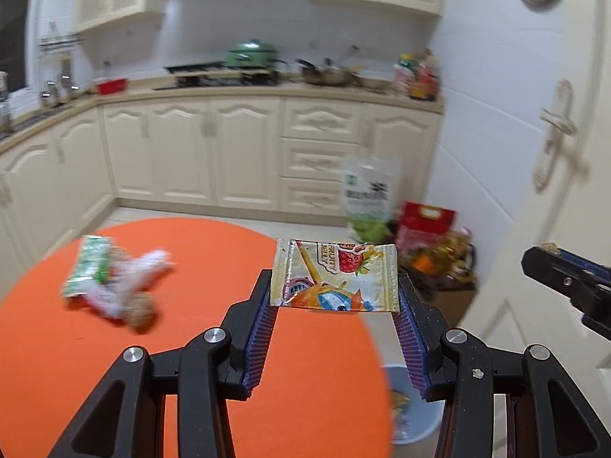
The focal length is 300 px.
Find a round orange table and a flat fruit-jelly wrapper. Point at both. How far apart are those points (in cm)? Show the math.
Round orange table: at (192, 300), depth ≈ 31.1 cm
Flat fruit-jelly wrapper: at (335, 276), depth ≈ 10.9 cm
Offset in the image plane ≈ 18.8 cm
Depth offset = 31.1 - 10.9 = 20.2 cm
Straight-line distance = √(offset in the image plane² + depth offset²) = √(18.8² + 20.2²) = 27.6 cm
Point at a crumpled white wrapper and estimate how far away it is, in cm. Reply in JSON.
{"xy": [138, 276], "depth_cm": 30.4}
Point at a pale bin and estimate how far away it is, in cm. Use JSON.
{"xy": [414, 405], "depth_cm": 80.7}
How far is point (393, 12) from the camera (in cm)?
168.2
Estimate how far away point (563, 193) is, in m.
0.48
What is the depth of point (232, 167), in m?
1.69
